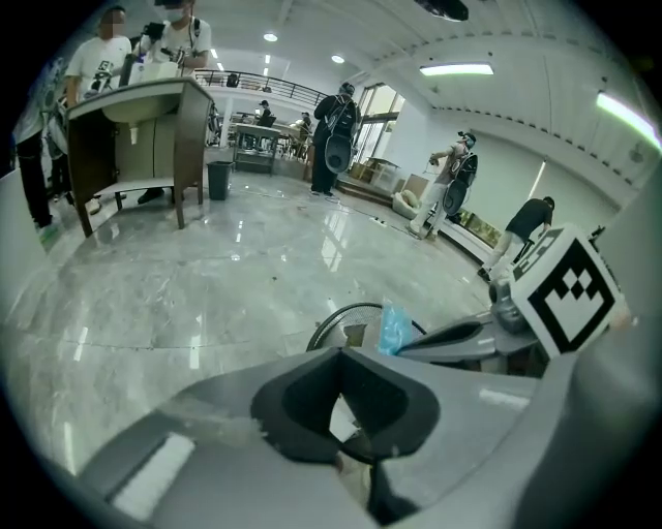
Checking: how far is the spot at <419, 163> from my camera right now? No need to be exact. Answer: 10 ft
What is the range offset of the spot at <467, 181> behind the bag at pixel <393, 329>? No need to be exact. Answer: 5 ft
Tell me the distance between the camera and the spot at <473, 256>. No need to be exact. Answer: 8 ft
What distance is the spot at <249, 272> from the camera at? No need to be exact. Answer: 2 ft
